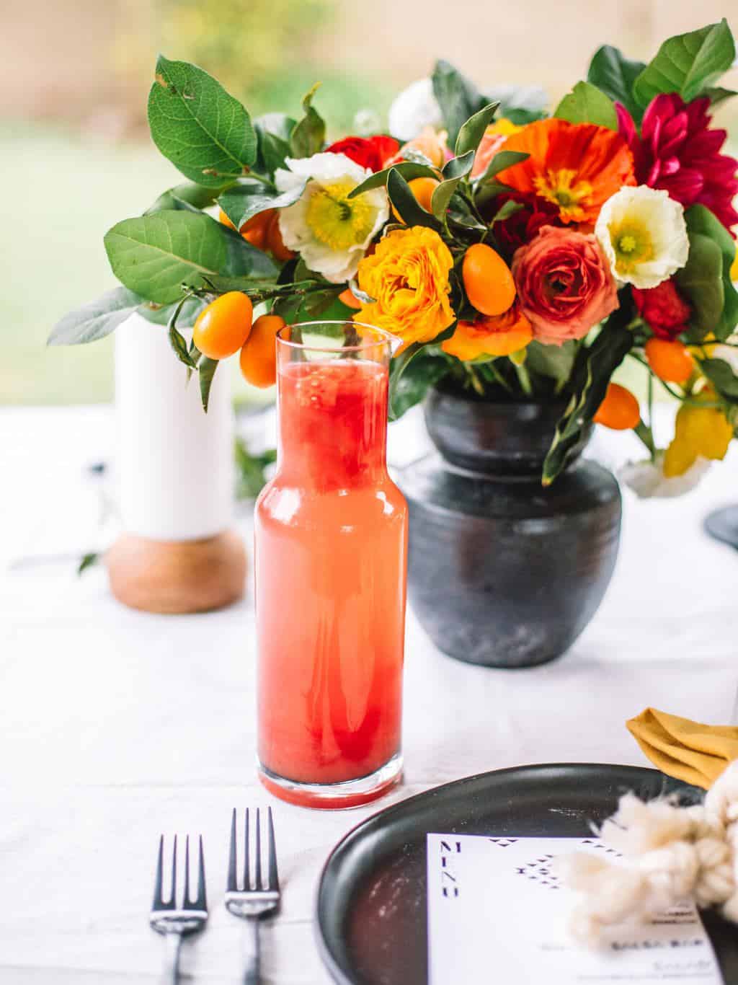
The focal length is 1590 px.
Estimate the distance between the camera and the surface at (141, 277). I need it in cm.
88.7 centimetres
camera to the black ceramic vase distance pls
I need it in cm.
97.0 centimetres
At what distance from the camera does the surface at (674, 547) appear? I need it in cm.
124.4 centimetres
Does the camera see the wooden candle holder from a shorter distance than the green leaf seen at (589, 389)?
no
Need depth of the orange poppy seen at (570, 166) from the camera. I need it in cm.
87.5 centimetres
